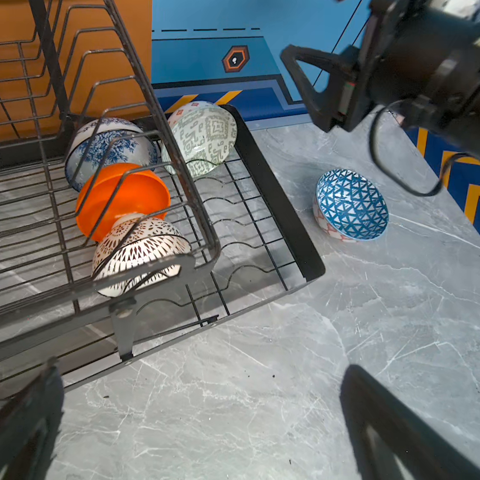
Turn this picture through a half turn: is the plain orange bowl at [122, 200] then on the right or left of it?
right

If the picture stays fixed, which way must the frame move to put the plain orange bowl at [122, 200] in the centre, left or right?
left

